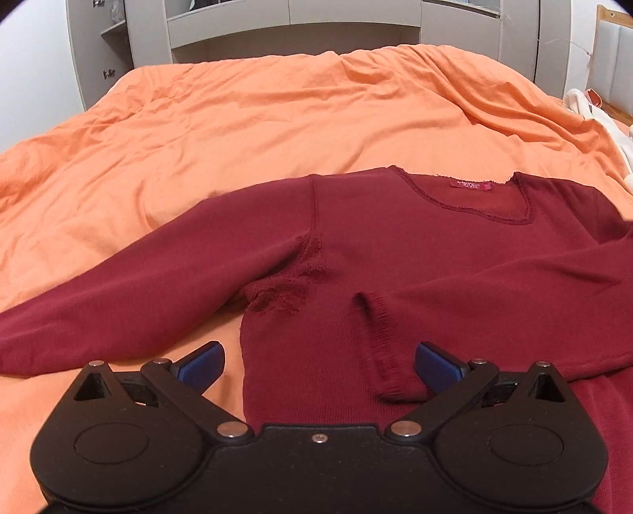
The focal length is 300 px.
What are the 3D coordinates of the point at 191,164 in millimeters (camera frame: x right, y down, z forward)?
(-186, -156, 378)

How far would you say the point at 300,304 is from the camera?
0.191 m

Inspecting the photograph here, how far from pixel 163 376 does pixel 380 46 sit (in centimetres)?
175.6

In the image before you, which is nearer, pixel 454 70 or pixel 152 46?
pixel 454 70

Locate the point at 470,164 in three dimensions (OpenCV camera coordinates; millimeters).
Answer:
(204, -147, 348)

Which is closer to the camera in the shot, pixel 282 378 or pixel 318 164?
pixel 282 378

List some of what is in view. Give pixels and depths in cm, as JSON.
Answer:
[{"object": "bed stand grey cabinets", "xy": [276, 23], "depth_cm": 109.1}]

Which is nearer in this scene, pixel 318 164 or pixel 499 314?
pixel 499 314

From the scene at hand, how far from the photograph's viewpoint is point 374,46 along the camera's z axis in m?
1.242

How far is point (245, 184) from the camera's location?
12.22 inches

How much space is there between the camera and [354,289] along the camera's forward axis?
0.638 feet

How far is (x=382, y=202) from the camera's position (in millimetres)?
257

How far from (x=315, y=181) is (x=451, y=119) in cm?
40.5

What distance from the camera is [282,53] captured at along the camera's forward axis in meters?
1.325

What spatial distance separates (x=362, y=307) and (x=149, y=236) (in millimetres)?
203

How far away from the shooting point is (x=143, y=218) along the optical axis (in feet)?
0.942

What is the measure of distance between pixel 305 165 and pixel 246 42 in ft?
5.041

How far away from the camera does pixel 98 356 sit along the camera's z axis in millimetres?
156
